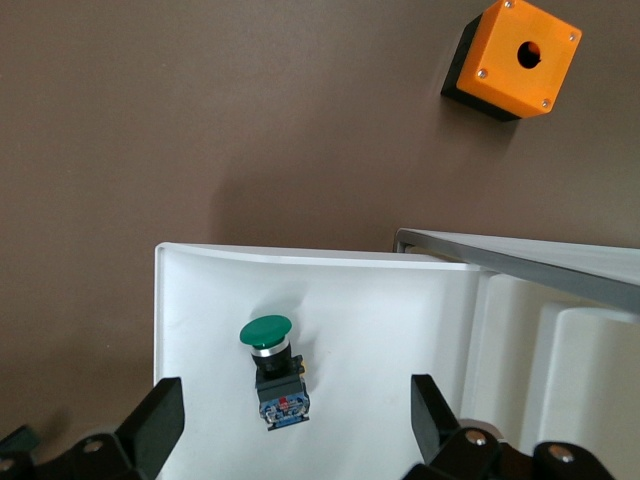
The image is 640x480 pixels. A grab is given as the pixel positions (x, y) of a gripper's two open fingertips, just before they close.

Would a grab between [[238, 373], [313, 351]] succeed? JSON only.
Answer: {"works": true}

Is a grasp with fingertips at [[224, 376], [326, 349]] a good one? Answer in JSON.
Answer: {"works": true}

